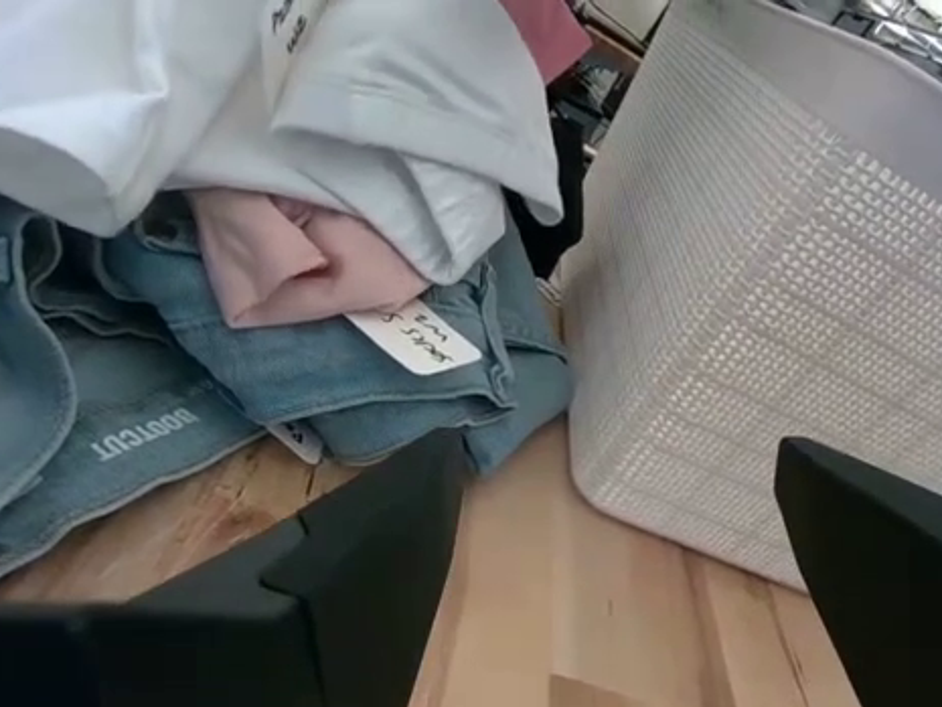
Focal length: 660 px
1. Work out how far the gripper fingertips are from the grey-blue denim at <63, 414>. Answer in m. No need to be exact. Digits only.
0.19
2. Which way, and how far, should the hand shift sideways to be centered on the white bin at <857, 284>? Answer in m. No need to be exact.
0.10 right
3. How far does the hand need to go straight ahead to be even with the cloth at <302, 266>? Answer in m. No need to be exact. Digits only.
0.13
